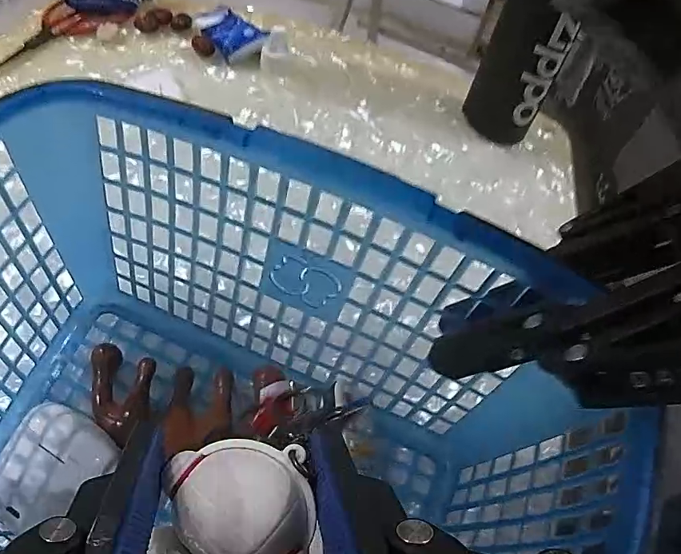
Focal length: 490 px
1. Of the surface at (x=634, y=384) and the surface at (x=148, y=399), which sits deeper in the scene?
Of the surface at (x=634, y=384) and the surface at (x=148, y=399), the more distant from the viewpoint is the surface at (x=148, y=399).
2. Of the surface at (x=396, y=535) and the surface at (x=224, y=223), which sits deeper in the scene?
Of the surface at (x=396, y=535) and the surface at (x=224, y=223), the more distant from the viewpoint is the surface at (x=224, y=223).
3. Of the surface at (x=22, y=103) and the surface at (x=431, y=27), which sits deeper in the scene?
Of the surface at (x=22, y=103) and the surface at (x=431, y=27), the more distant from the viewpoint is the surface at (x=431, y=27).
